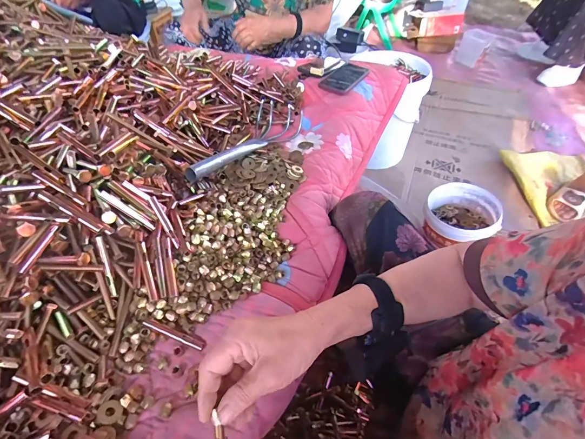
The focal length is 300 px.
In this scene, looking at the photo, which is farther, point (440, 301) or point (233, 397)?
point (440, 301)

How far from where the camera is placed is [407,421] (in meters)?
0.406

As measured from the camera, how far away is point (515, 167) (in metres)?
1.288

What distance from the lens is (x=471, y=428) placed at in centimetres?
28.7

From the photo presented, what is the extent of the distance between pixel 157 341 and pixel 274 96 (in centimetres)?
61.8

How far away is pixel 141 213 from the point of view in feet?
1.470

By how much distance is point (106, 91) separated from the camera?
575 mm

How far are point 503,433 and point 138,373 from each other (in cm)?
38.6

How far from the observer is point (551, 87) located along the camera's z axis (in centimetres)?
180.2

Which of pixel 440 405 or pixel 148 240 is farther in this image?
pixel 148 240

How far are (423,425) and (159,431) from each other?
12.20 inches

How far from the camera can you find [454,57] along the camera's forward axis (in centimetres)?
217.1

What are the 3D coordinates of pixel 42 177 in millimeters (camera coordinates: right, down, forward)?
(-338, -57, 409)

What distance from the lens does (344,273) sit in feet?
1.724

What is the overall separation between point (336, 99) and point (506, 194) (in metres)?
0.930

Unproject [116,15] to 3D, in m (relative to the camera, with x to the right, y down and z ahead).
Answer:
(-0.815, -0.943, 1.400)

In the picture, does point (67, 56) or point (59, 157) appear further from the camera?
point (67, 56)

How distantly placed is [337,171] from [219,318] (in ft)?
1.197

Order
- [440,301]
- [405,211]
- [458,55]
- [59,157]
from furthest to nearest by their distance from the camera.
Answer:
[458,55] → [405,211] → [59,157] → [440,301]

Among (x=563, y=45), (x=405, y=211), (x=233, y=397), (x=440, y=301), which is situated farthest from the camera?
(x=563, y=45)

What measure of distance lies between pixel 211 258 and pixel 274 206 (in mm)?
148

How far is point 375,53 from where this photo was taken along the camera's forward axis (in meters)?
1.268

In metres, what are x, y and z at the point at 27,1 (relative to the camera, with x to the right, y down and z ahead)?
(-0.679, -0.560, 0.776)
